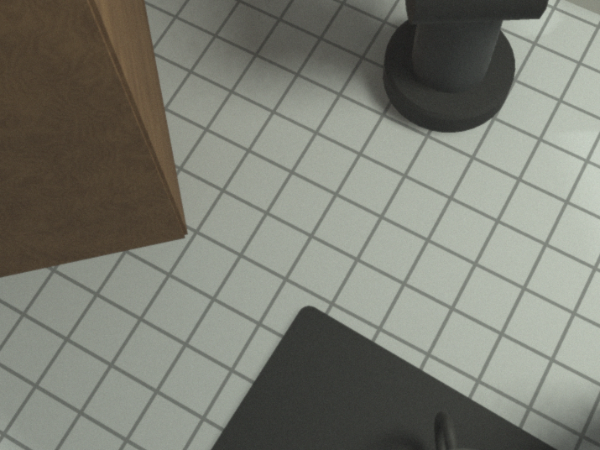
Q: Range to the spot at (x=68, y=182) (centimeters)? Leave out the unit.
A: 71.9
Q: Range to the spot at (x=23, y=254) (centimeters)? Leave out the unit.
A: 83.2
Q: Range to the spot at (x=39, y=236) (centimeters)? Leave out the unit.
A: 80.2
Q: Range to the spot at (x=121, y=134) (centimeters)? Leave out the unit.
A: 66.8
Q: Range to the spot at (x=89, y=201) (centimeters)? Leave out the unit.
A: 76.0
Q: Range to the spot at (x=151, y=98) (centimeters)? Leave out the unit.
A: 78.9
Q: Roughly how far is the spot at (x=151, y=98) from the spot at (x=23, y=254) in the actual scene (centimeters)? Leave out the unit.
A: 19.4
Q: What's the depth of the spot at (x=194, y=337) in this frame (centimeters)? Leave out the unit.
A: 84.3
